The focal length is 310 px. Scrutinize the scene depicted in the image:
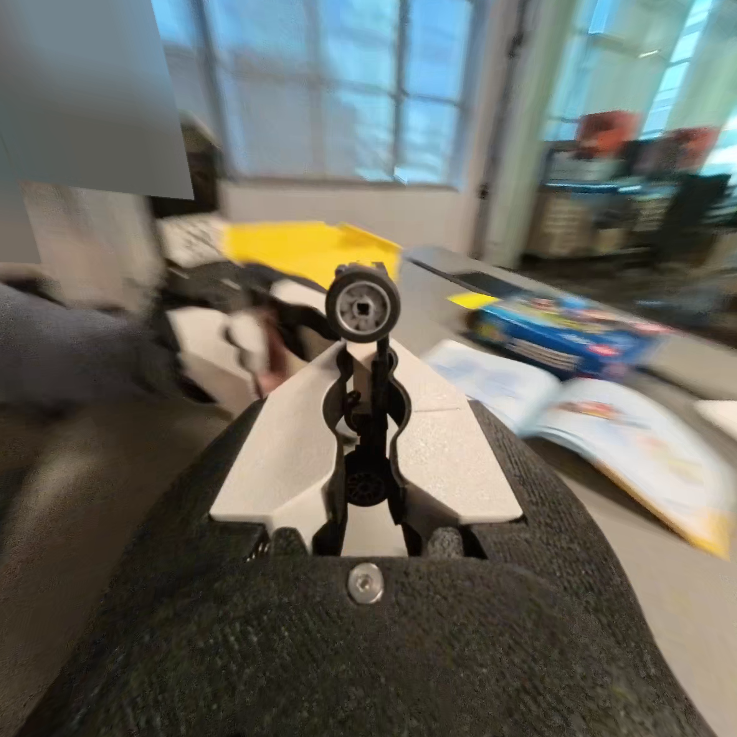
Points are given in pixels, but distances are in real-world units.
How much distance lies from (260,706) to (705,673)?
22.0 centimetres

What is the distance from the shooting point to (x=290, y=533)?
0.06 metres

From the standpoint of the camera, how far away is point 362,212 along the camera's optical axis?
2998 mm

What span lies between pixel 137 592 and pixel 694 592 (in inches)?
10.31

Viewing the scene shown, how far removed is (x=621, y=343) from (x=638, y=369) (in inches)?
2.67

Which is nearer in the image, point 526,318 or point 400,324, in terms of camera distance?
point 526,318

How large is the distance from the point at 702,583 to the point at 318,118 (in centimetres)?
329.5

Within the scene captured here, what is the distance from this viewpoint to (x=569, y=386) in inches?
11.64

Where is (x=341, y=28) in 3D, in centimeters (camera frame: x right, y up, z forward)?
(-20.5, 257.8, 234.5)

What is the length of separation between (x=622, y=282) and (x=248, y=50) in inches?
151.24

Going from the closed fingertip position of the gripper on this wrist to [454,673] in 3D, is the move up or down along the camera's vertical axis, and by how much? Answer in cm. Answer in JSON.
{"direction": "down", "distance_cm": 5.4}

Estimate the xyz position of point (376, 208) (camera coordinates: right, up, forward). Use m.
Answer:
(0.081, 1.574, 3.037)

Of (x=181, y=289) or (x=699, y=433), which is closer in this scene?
(x=181, y=289)

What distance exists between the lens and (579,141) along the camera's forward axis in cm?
303.5

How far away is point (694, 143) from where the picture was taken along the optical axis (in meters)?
3.59

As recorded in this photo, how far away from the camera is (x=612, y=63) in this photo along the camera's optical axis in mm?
3353

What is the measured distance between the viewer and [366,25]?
239.8 cm

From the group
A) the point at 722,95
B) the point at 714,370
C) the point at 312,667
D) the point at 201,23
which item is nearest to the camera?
the point at 312,667

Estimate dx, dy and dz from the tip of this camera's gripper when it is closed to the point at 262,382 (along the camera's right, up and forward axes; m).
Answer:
(-0.076, -0.024, 0.070)

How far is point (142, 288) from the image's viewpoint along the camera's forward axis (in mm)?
2518

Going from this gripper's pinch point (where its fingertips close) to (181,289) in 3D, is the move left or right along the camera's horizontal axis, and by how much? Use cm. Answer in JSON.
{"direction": "left", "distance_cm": 11.5}

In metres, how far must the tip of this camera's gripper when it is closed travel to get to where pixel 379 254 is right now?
0.31

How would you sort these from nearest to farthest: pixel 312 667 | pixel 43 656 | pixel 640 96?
pixel 312 667 → pixel 43 656 → pixel 640 96

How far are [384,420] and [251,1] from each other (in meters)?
3.28

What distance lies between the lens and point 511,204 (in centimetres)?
326.8

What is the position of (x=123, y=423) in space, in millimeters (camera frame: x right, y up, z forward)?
(-215, -48, 272)

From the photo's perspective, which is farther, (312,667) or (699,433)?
(699,433)
